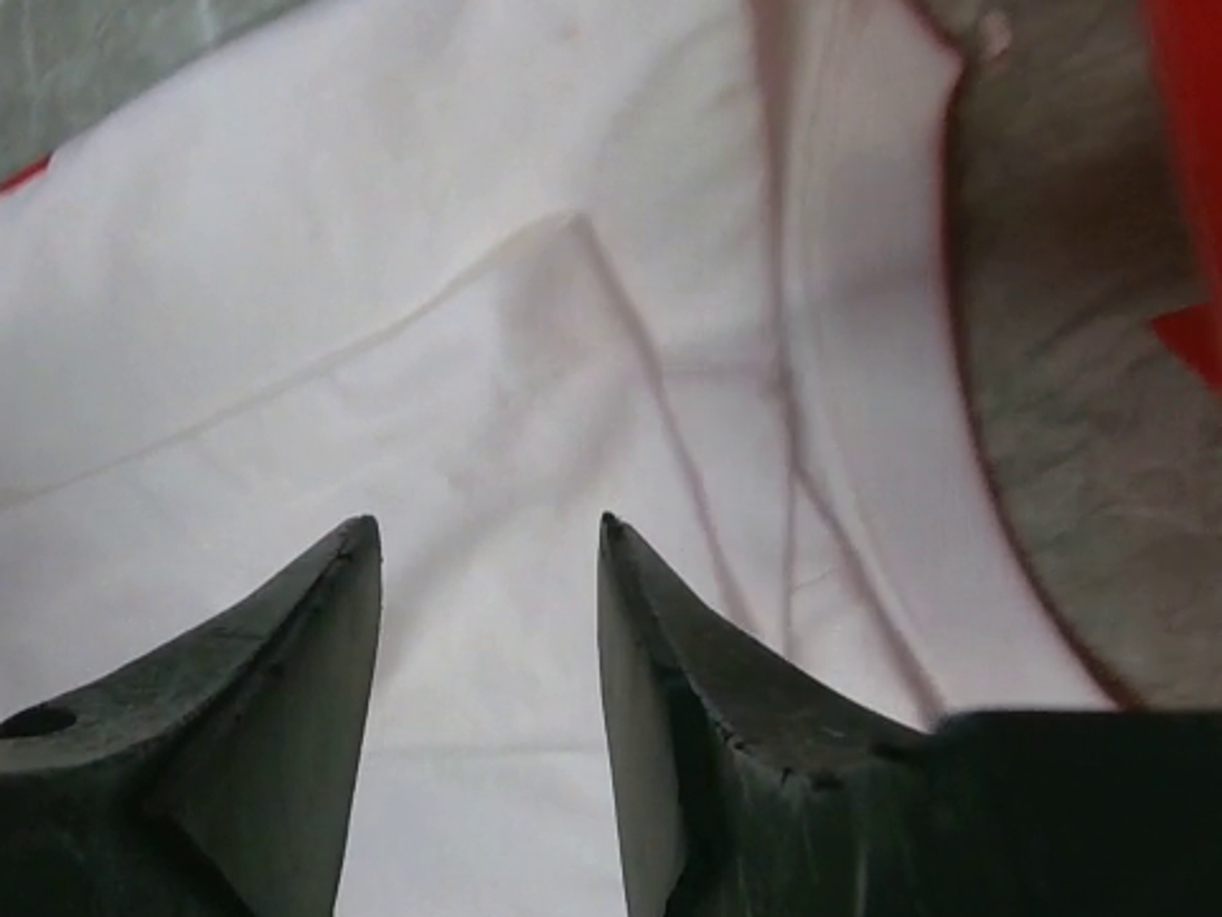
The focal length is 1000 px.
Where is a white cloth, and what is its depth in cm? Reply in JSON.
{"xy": [468, 260], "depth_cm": 20.3}
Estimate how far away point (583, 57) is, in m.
0.18
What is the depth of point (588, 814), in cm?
25.6
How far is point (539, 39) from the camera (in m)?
0.18
